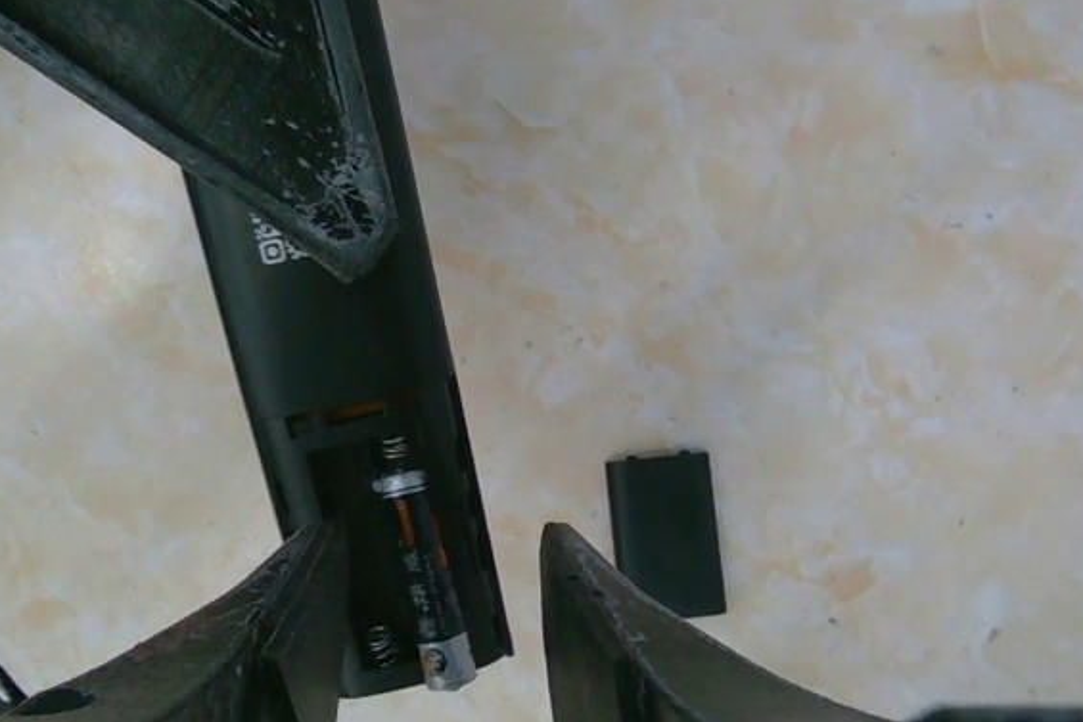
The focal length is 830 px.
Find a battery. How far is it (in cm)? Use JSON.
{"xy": [401, 485], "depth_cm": 15.4}
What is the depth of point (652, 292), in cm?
32.1
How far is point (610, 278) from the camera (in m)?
0.322
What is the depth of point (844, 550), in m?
0.317
